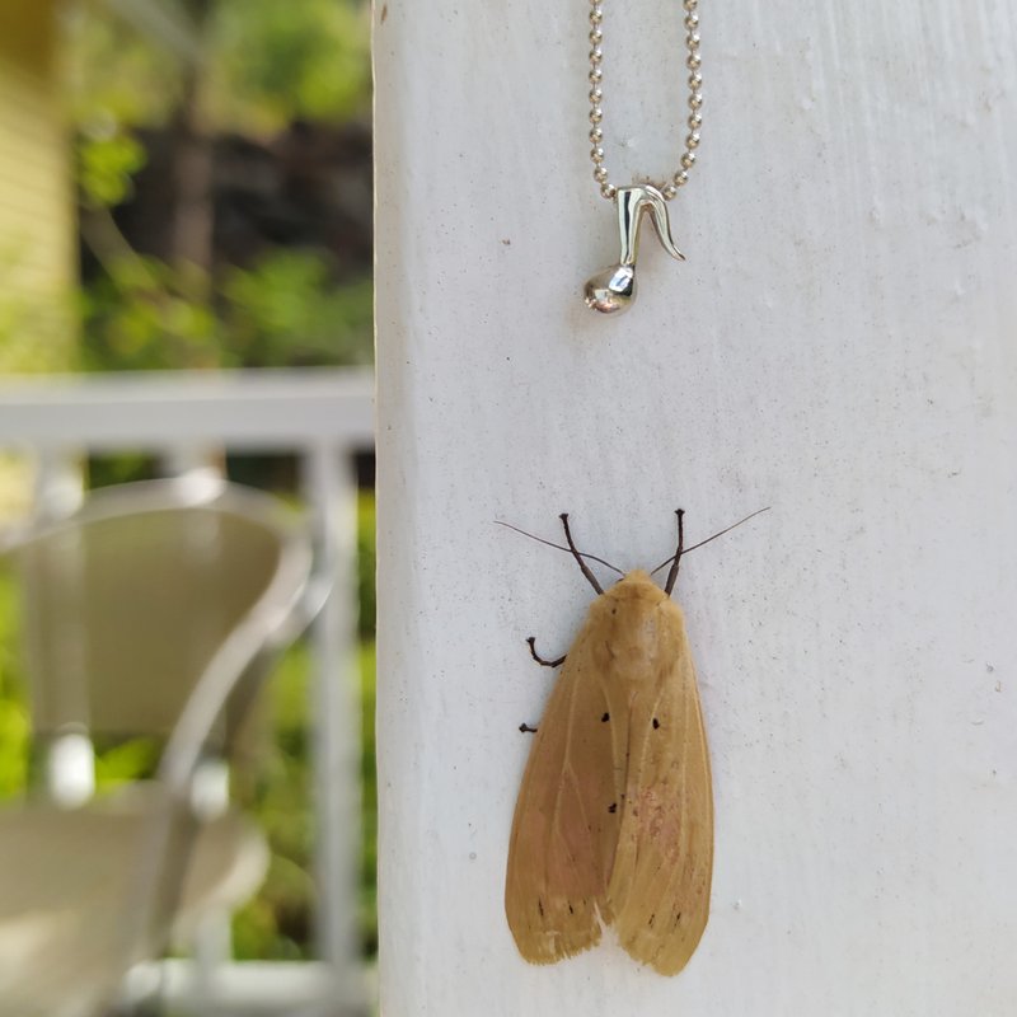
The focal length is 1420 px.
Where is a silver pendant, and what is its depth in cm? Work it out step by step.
Location: (623, 273)
Endpoints: (604, 313), (655, 187)
Size in the image = √((655 - 604)² + (313 - 187)²) = 136 px
Actual size ≈ 1.0 cm
Depth = focal length · actual size / size in the image = 1420 · 1.0 / 136 = 10.4 cm
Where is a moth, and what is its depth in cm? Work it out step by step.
Location: (615, 784)
Endpoints: (593, 945), (680, 510)
Size in the image = √((680 - 593)² + (945 - 510)²) = 444 px
Actual size ≈ 3.4 cm
Depth = focal length · actual size / size in the image = 1420 · 3.4 / 444 = 10.9 cm
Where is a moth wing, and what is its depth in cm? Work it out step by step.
Location: (666, 821)
Endpoints: (659, 971), (671, 605)
Size in the image = √((671 - 659)² + (971 - 605)²) = 366 px
Actual size ≈ 2.8 cm
Depth = focal length · actual size / size in the image = 1420 · 2.8 / 366 = 10.9 cm
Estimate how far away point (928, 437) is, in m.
0.109
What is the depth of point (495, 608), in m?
0.110
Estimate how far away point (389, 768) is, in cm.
11.1
